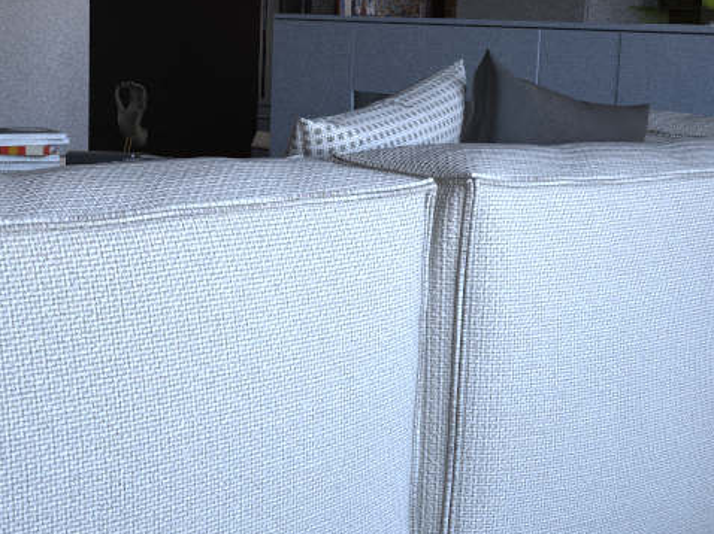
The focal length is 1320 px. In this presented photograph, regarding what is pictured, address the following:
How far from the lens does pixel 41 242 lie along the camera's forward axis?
1207 millimetres

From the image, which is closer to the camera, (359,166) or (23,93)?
(359,166)

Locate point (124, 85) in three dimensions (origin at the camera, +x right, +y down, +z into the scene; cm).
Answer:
(-67, -52, 377)

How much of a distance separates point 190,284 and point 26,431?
22 centimetres

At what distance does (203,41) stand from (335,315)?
24.9 ft

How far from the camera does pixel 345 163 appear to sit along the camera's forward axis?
171cm

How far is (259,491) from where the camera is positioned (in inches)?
53.5

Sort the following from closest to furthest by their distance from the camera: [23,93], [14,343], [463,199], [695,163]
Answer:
1. [14,343]
2. [463,199]
3. [695,163]
4. [23,93]

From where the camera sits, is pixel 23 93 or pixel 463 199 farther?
pixel 23 93

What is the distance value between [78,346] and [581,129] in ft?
3.71

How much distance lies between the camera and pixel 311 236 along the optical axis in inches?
55.4

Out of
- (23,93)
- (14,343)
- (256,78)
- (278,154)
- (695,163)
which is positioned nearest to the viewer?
(14,343)

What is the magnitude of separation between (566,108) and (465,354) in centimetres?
65

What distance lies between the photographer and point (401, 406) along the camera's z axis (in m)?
1.52

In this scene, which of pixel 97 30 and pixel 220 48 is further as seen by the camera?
pixel 97 30

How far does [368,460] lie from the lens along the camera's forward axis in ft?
4.86

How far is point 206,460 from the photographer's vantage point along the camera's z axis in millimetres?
1308

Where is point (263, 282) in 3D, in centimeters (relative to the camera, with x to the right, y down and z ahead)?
(-10, 2, 136)

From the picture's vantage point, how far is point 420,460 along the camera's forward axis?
64.4 inches

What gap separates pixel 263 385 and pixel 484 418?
0.37m

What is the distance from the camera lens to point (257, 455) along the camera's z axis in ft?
4.44

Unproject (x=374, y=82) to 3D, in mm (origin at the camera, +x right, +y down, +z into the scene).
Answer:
(61, -656, 4696)

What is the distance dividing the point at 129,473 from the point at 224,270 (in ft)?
0.73
